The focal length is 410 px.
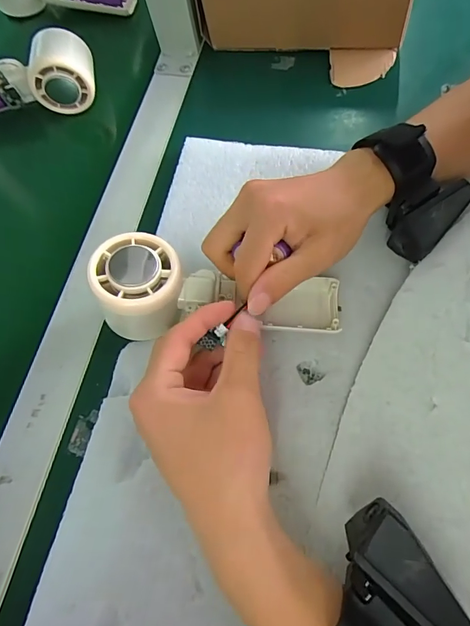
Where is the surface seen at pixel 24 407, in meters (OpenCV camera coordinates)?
(-0.145, 0.065, 0.304)

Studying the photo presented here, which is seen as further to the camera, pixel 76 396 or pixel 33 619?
pixel 76 396

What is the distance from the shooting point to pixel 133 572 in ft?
0.82

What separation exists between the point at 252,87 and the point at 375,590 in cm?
41.7

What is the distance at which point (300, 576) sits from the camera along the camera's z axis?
190mm

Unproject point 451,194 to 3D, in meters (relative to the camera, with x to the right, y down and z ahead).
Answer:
(0.155, -0.085, 0.275)

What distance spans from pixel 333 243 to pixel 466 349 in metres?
0.11

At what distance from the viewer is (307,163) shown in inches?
13.28

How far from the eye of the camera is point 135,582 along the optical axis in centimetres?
24.8

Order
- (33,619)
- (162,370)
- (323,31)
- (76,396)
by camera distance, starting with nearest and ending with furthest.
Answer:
(162,370), (33,619), (76,396), (323,31)

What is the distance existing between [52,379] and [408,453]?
0.25 m

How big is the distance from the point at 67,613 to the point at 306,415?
0.568 feet

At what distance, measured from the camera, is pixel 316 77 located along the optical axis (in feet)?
1.29

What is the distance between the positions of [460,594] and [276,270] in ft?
0.68

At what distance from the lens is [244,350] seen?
0.23 metres

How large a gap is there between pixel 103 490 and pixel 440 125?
338mm

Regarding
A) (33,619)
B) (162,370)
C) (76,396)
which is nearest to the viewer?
(162,370)

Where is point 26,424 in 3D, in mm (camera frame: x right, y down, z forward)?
(-142, 76, 300)

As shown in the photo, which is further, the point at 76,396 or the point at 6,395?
the point at 6,395

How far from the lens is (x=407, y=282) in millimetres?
273

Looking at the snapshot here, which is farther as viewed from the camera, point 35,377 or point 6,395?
point 6,395

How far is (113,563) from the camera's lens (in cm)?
25.3

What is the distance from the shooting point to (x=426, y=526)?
0.23 m
